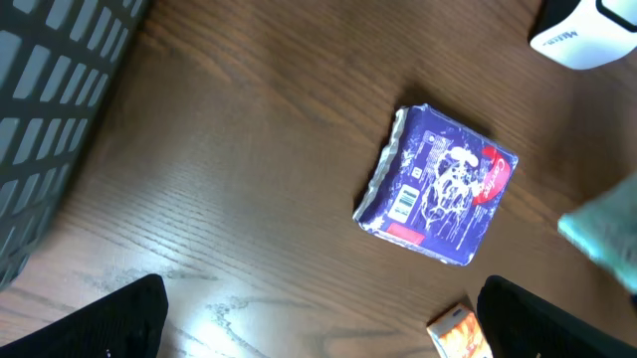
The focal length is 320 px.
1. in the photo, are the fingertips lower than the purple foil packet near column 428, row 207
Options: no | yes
yes
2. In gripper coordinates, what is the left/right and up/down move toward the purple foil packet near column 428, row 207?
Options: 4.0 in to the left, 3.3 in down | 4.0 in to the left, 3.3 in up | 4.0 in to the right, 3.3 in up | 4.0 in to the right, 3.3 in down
4.0 in to the right, 3.3 in down
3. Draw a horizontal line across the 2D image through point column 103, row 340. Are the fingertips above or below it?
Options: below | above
above
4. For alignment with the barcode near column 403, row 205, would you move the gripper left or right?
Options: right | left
right
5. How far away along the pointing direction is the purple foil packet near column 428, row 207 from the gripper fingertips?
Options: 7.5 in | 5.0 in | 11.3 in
7.5 in
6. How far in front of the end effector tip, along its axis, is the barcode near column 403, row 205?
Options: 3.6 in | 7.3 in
7.3 in
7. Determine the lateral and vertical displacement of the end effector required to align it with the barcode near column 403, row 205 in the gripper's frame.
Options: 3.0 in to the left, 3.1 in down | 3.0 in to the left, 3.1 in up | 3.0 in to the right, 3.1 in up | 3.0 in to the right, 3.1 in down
3.0 in to the right, 3.1 in down
